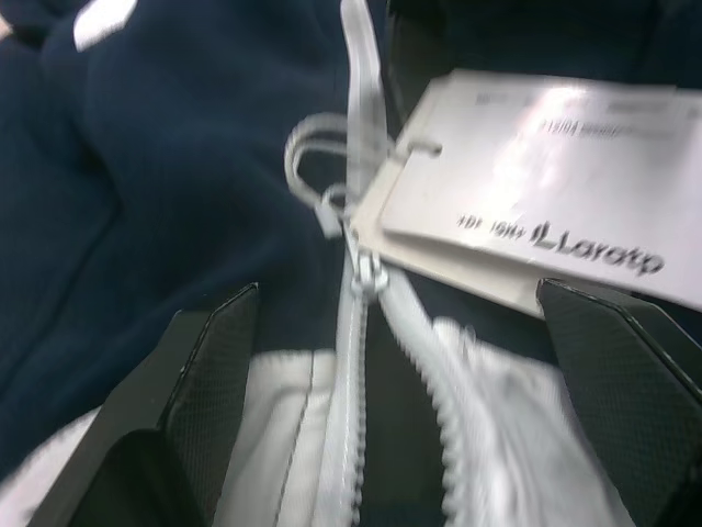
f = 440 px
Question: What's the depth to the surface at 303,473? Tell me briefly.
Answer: It's roughly 8.7 cm from the lens.

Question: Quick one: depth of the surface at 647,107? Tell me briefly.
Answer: It's roughly 12.3 cm from the lens.

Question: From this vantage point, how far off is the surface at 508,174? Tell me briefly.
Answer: Roughly 12.6 cm.

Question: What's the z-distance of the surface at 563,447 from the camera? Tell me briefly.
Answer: 8.7 cm from the camera.

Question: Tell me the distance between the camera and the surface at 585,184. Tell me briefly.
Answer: 11.6 cm, roughly.

